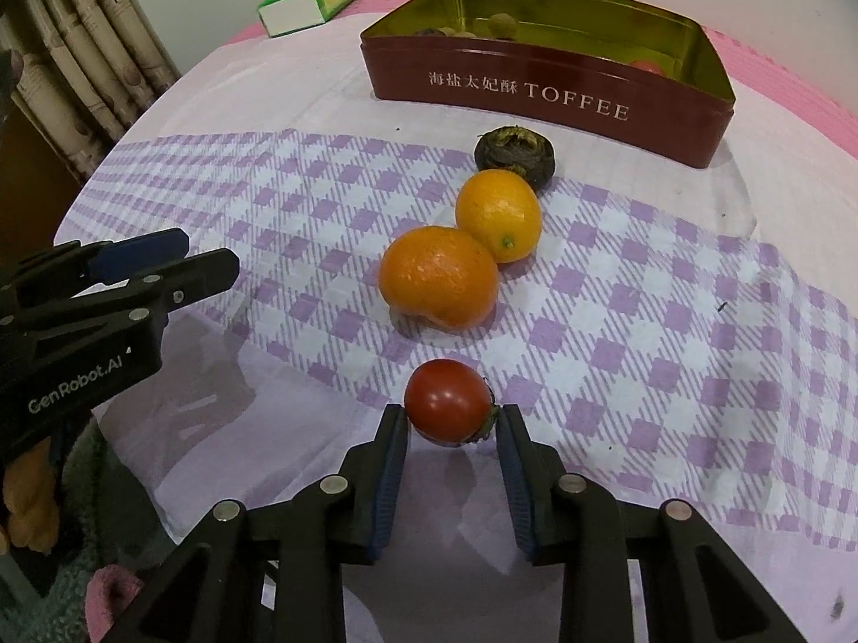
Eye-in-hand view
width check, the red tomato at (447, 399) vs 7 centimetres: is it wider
no
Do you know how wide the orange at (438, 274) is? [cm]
4.1
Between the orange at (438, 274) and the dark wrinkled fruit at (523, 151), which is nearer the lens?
orange
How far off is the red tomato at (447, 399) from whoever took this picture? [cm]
11.1
